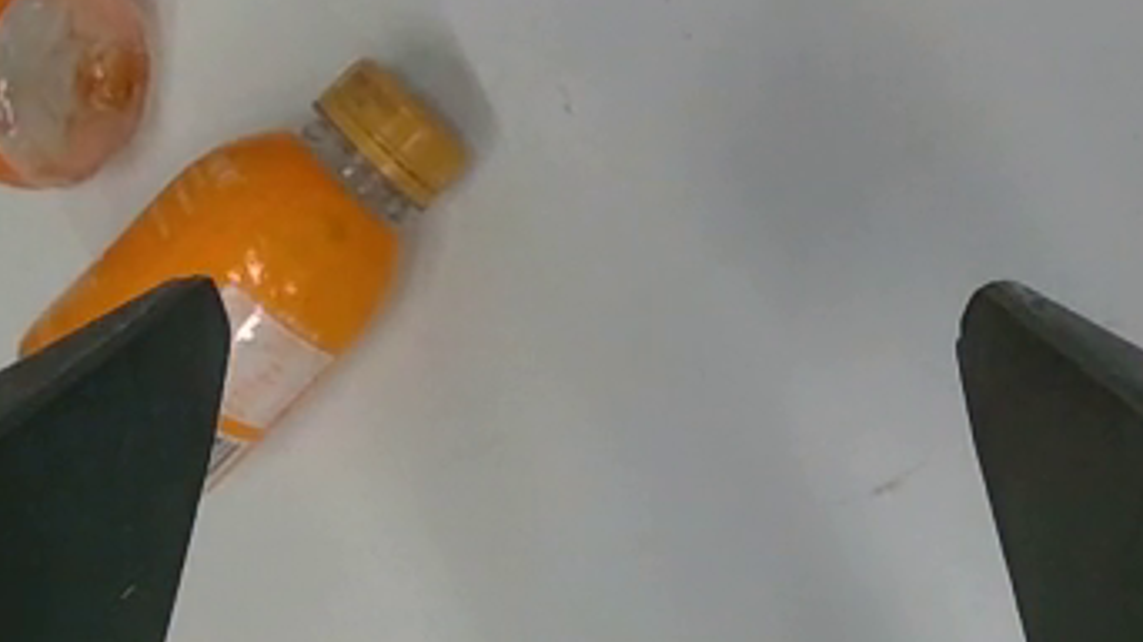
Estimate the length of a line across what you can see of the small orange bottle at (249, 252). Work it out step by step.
Actual size ≈ 5.8 cm
Opposite edges: (176, 181), (347, 346)
Size in the image = sqrt((347 - 176)^2 + (346 - 181)^2) = 238 px
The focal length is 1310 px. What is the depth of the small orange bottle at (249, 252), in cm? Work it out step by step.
Distance = focal length * actual size / size in the image = 1310 * 5.8 / 238 = 31.9 cm
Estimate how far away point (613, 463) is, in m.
0.338
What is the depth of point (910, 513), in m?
0.312
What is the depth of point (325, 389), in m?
0.368
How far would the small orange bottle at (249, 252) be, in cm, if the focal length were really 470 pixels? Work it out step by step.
Distance = focal length * actual size / size in the image = 470 * 5.8 / 238 = 11.5 cm
